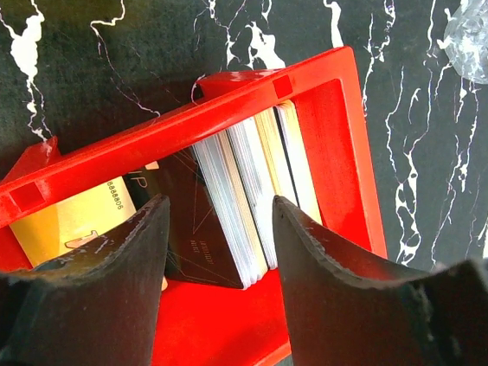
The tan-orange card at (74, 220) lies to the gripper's left.
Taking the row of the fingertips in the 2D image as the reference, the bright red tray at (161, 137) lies above it.
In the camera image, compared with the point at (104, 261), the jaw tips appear higher.
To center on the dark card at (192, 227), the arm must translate left.
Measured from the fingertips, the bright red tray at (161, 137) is 0.054 metres away.
